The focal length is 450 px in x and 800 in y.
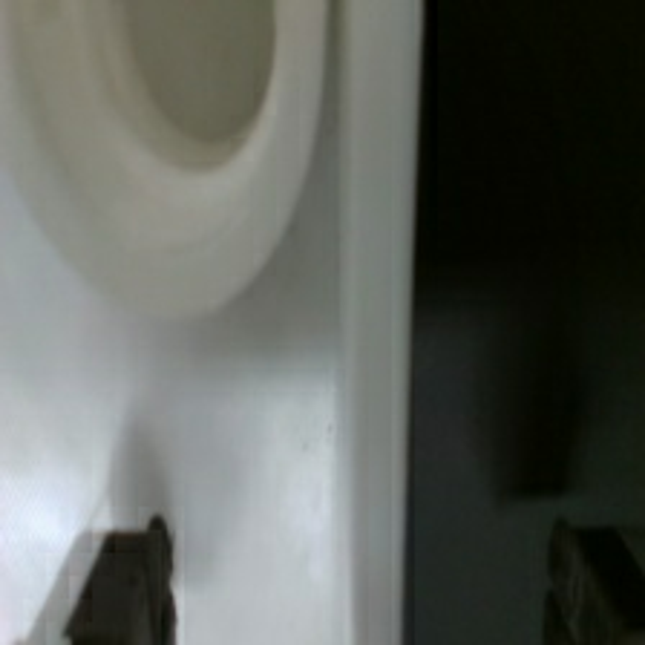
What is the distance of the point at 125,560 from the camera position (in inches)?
3.01

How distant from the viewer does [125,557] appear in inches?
3.02
